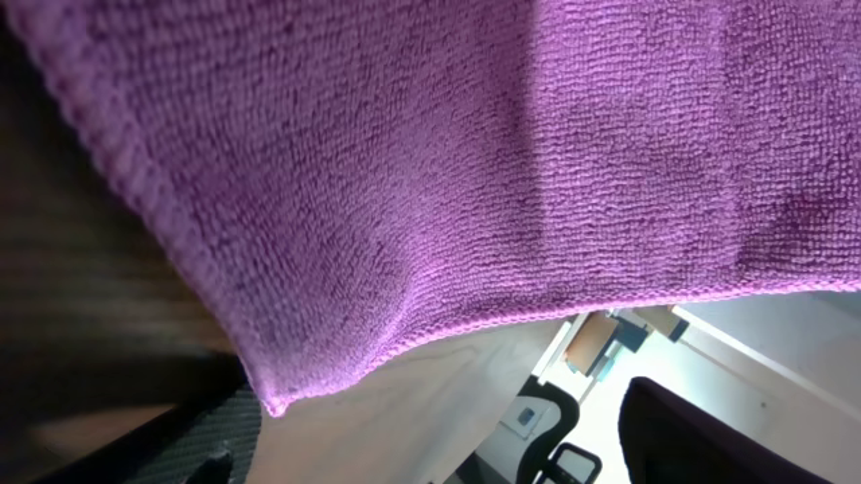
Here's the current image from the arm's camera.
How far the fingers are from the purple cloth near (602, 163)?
About 7.0 centimetres.
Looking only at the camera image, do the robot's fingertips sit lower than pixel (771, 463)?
No.
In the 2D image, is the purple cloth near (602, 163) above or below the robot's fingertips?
Above.
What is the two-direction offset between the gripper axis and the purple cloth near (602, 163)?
Right 4.3 centimetres, up 4.2 centimetres.
